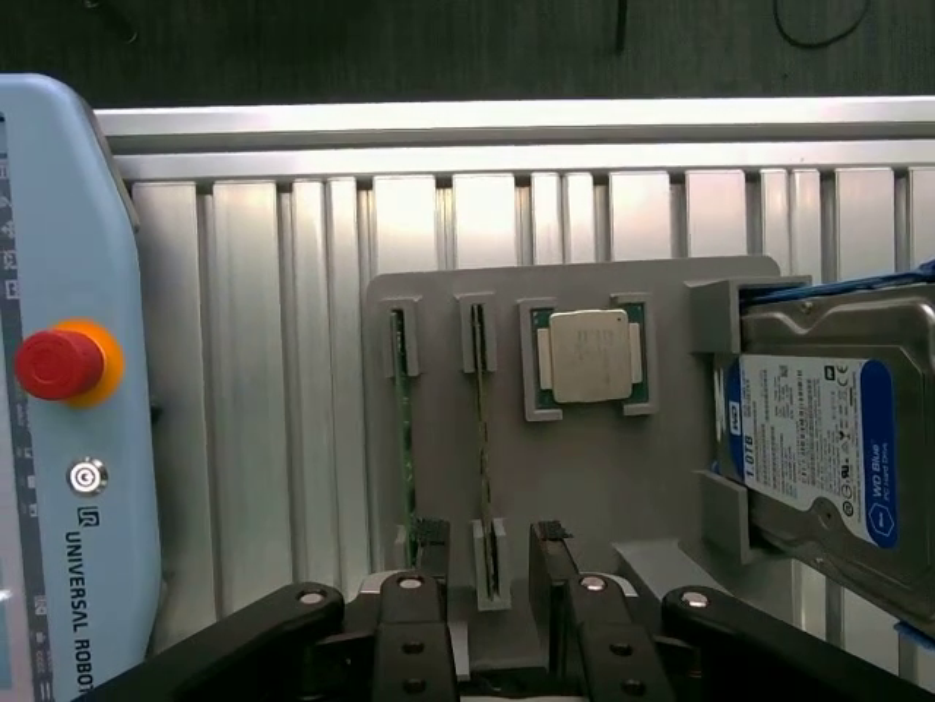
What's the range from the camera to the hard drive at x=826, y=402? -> I'd say 20.0 cm.
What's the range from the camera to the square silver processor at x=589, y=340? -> I'd say 27.2 cm.
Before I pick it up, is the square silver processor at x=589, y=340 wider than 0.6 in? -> yep
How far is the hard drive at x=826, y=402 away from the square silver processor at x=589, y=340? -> About 10.2 cm.
